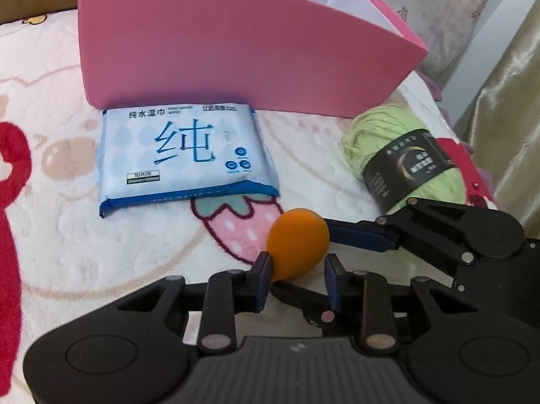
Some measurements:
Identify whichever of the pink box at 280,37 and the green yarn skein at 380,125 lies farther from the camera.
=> The green yarn skein
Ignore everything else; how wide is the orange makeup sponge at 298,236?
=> Roughly 38 mm
